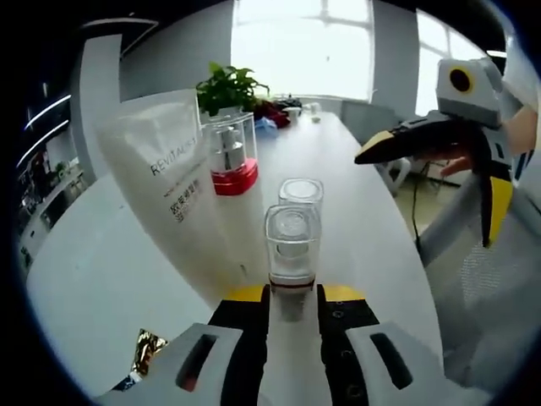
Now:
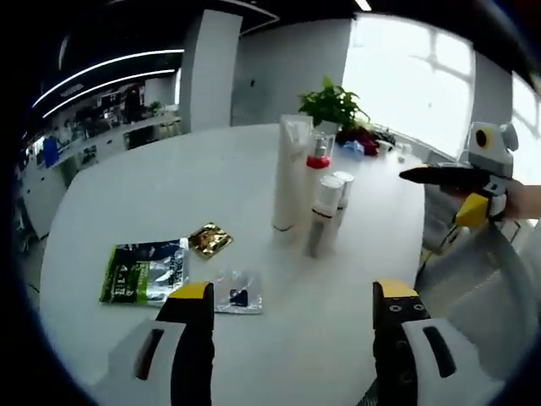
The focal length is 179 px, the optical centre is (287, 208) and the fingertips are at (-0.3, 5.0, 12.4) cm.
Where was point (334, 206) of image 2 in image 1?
[311, 262]
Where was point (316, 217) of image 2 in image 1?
[284, 291]
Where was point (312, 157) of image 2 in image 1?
[223, 174]
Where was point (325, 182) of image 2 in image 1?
[278, 232]
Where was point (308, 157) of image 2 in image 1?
[216, 177]
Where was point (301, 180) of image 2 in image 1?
[217, 223]
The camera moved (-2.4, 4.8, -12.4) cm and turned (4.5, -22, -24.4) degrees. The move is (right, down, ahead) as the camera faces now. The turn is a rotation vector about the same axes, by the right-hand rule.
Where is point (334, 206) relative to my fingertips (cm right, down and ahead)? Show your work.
In image 1: (311, 262)
Lens distortion: small
With the camera's turn undone = (311, 262) rotated by (-4.5, 22, 24.4) degrees = (355, 306)
Disparity in y = 306 − 206 = 100 px
Pixels from centre = 306 − 208 = 98 px
Depth = (focal length × move down − pixels from centre × move ahead) / disparity = (179 × 4.8 − 98 × (-12.4)) / 100 = (859.2 − (-1215.2)) / 100 = 2074.4 / 100 = 20.7 cm
Right of the camera = (x − centre x) × depth / focal length = (334 − 287) × 20.7 / 179 = 5.4 cm
Down from the camera = (y − centre y) × depth / focal length = (206 − 208) × 20.7 / 179 = -0.2 cm
From the fingertips = (right, down, depth) − fingertips = (5.4, -0.2, 20.7) − (-0.3, 5.0, 12.4) = (5.7, -5.2, 8.3) cm
Between the fingers? no
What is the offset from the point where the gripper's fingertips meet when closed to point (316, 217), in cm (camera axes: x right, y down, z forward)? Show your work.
In image 1: (284, 291)
Lens distortion: small
With the camera's turn undone = (284, 291) rotated by (-4.5, 22, 24.4) degrees = (314, 317)
Disparity in y = 317 − 217 = 100 px
Pixels from centre = 317 − 208 = 109 px
Depth = (focal length × move down − pixels from centre × move ahead) / disparity = (179 × 4.8 − 109 × (-12.4)) / 100 = (859.2 − (-1351.6)) / 100 = 2210.8 / 100 = 22.1 cm
Right of the camera = (x − centre x) × depth / focal length = (316 − 287) × 22.1 / 179 = 3.6 cm
Down from the camera = (y − centre y) × depth / focal length = (217 − 208) × 22.1 / 179 = 1.1 cm
From the fingertips = (right, down, depth) − fingertips = (3.6, 1.1, 22.1) − (-0.3, 5.0, 12.4) = (3.9, -3.9, 9.7) cm
Between the fingers? no
